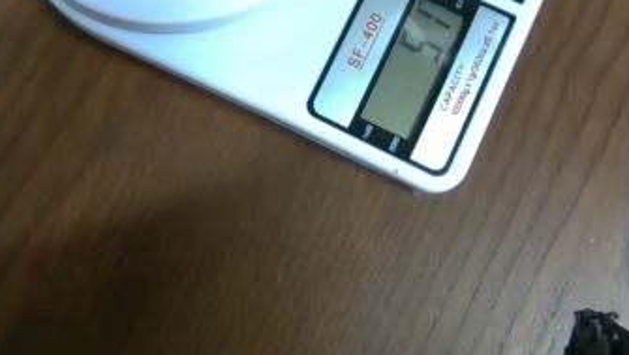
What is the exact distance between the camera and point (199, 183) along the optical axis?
0.24 m

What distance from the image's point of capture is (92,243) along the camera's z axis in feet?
0.77

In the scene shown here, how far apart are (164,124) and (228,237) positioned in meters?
0.05

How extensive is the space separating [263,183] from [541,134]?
4.20 inches

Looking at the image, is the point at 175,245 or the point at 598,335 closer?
the point at 598,335

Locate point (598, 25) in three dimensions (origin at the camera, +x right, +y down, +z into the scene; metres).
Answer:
(0.110, -0.060, 0.240)

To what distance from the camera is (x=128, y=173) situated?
23.8 centimetres

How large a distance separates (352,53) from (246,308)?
101 mm

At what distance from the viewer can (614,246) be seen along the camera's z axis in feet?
0.74

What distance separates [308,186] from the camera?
0.769ft

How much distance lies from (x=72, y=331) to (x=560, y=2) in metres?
0.23

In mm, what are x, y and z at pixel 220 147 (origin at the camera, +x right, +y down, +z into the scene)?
(-37, -12, 238)

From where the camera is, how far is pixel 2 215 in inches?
9.35

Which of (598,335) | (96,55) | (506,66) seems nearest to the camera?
(598,335)

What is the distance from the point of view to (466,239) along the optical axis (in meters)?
0.23

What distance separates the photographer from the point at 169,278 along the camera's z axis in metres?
0.23

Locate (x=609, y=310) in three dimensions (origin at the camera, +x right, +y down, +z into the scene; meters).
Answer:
(0.104, 0.047, 0.223)

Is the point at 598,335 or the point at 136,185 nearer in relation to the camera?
the point at 598,335

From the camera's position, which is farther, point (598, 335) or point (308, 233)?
point (308, 233)

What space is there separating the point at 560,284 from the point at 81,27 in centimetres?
21.3

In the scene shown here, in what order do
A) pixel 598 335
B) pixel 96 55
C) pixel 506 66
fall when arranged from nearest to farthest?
1. pixel 598 335
2. pixel 506 66
3. pixel 96 55

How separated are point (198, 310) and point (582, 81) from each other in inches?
6.68

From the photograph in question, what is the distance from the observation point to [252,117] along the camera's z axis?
0.24m
